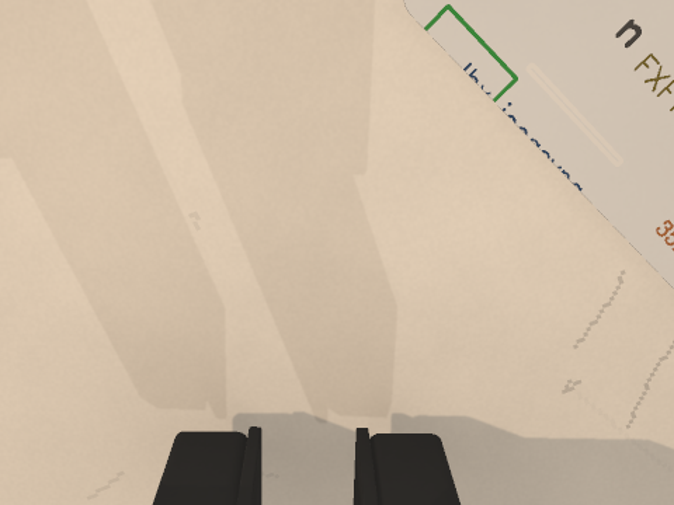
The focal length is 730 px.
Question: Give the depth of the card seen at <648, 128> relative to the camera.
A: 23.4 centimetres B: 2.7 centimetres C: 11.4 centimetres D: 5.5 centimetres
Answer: C

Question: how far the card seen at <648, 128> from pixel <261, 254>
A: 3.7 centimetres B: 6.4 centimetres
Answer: B

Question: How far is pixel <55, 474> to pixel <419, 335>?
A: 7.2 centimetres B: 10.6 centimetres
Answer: A

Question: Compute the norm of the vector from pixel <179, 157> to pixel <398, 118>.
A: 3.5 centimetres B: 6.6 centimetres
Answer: A

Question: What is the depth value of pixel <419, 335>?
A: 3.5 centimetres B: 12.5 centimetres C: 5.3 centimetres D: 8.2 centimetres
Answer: B

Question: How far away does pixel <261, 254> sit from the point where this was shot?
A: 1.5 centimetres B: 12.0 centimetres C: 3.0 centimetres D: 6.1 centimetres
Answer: B

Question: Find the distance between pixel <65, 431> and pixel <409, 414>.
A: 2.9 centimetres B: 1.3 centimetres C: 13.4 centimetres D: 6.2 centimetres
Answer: D

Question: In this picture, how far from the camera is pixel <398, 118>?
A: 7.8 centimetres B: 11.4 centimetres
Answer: B

